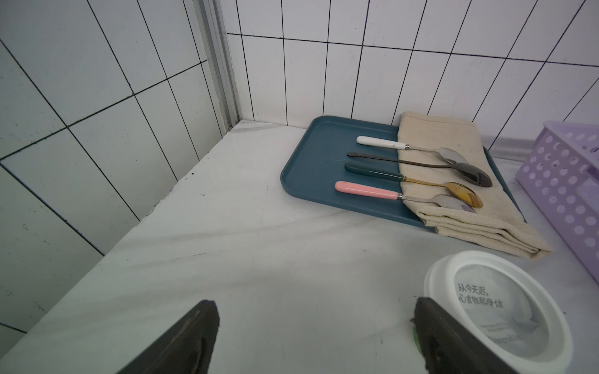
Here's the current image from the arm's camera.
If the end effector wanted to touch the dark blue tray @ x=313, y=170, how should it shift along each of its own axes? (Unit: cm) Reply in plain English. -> The gripper should go 1 cm to the right, 3 cm down and 23 cm forward.
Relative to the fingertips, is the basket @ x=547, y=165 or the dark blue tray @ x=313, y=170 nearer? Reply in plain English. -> The dark blue tray is the nearer one.
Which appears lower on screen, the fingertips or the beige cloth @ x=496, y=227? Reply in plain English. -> The fingertips are lower in the picture.
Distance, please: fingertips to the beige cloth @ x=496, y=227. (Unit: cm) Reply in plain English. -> It measures 22 cm.
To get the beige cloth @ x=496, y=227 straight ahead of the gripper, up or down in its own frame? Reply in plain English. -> To aim directly at the beige cloth @ x=496, y=227, the end effector must shift, in its own frame, down.
